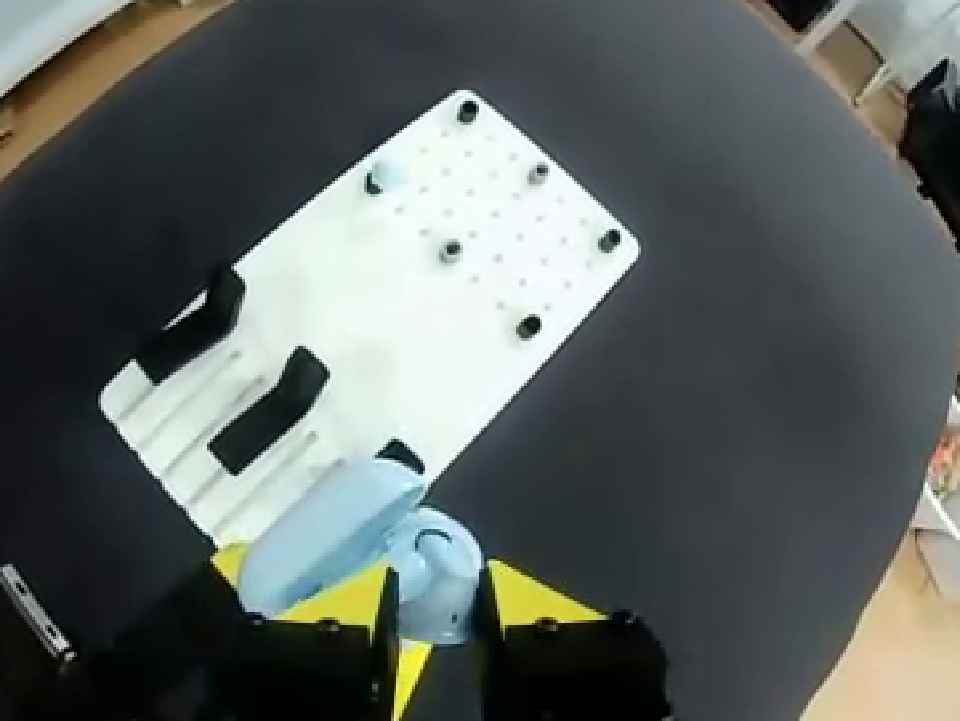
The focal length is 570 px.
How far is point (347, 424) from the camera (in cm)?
28.3
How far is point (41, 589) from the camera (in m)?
0.234
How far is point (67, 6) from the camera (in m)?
0.933
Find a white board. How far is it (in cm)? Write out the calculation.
Pixel: (421, 347)
Edge pixels: (275, 230), (471, 440)
Size in pixels = √((471 − 275)² + (440 − 230)²) = 287 px
Real size ≈ 15.9 cm
Distance = focal length × real size ÷ size in pixels = 570 × 15.9 ÷ 287 = 31.6 cm
